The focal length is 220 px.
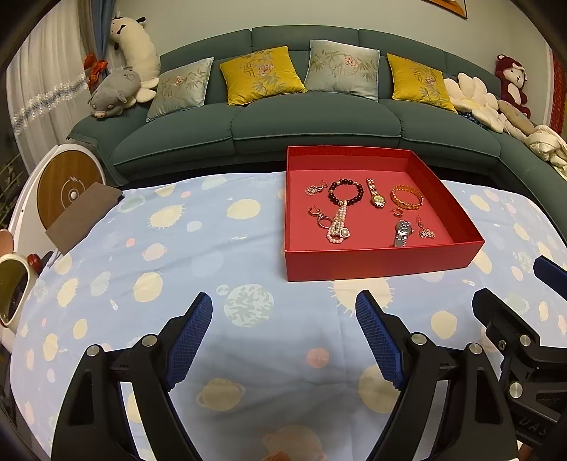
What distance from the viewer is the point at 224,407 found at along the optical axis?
14.0 centimetres

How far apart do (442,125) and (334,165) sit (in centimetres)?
80.4

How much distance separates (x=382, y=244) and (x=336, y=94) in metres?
0.995

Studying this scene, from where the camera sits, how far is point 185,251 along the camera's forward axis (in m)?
0.269

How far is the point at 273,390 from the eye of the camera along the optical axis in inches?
6.00

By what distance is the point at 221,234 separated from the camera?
28.7 cm

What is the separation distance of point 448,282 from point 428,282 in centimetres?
3.0

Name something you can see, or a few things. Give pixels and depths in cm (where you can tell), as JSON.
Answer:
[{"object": "red box", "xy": [383, 264], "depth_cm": 20.4}, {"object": "dark bead bracelet", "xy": [346, 193]}, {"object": "silver watch", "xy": [402, 232], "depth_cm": 25.7}, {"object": "pearl string", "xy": [337, 227]}, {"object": "gold bangle", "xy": [408, 199]}, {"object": "green sofa", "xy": [312, 124], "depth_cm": 76.0}]

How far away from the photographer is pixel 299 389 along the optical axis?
0.151m

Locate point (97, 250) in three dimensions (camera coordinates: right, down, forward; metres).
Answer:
(-0.329, 0.021, 0.281)

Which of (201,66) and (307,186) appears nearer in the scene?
(307,186)

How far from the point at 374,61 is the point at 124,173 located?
4.983ft

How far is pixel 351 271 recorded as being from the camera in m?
0.212

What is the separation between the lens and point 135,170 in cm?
89.0

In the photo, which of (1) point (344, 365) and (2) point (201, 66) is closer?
(1) point (344, 365)

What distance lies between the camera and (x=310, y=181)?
0.358m

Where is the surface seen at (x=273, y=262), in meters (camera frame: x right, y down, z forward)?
(-0.013, 0.027, 0.249)

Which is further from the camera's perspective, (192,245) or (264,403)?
(192,245)
